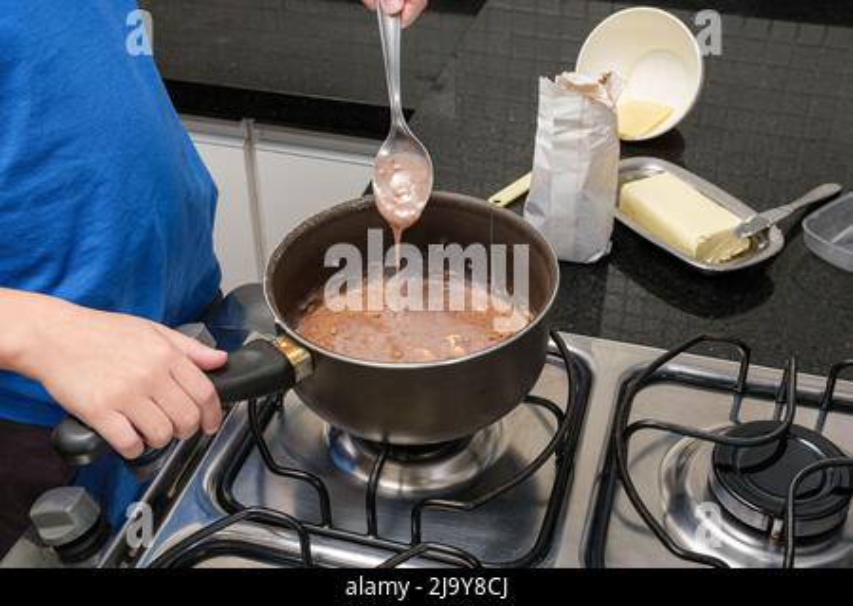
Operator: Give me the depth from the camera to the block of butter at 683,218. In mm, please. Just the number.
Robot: 1135
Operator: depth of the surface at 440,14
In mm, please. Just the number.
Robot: 1606
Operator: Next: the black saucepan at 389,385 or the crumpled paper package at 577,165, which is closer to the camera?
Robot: black saucepan
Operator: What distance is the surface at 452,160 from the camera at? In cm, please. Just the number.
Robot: 126.0
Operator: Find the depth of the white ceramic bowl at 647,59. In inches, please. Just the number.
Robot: 52.8
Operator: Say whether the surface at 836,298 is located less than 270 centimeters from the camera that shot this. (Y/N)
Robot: Y
